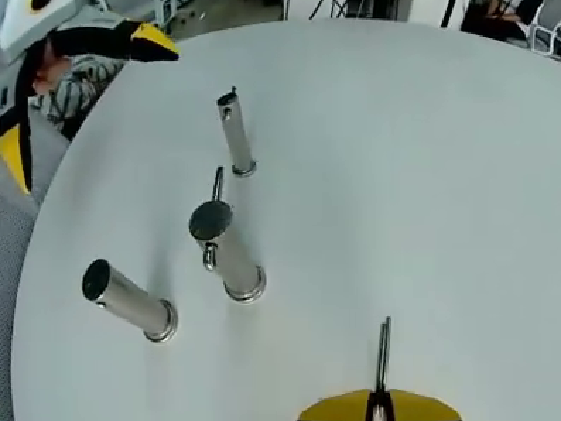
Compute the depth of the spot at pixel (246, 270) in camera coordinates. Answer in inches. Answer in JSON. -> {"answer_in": 5.9}
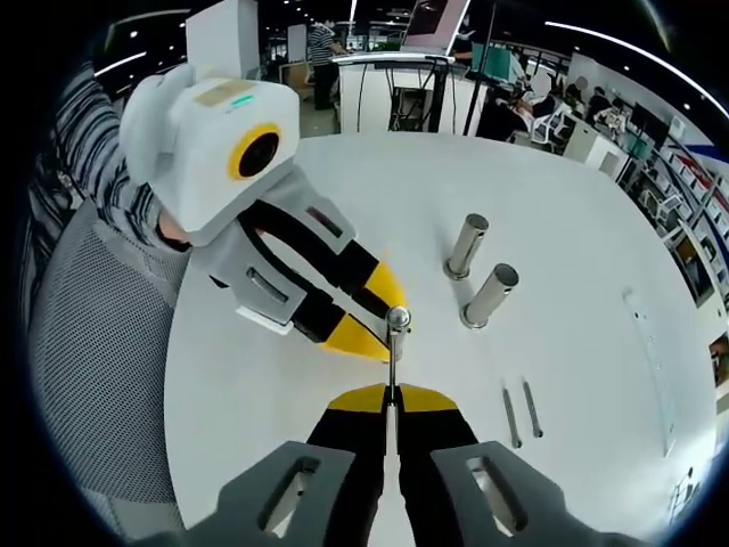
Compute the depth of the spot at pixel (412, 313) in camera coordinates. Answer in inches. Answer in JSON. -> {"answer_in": 7.8}
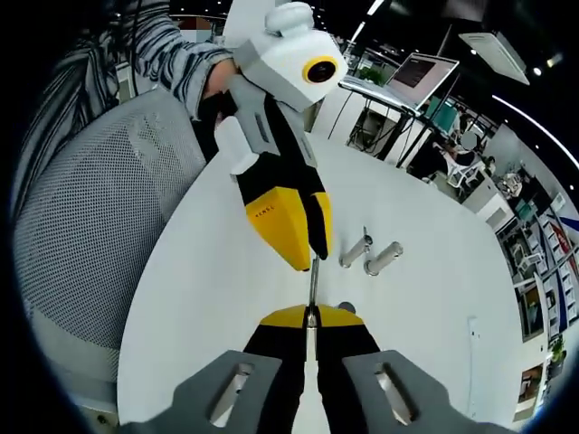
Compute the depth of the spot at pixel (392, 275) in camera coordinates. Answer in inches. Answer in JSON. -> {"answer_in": 10.5}
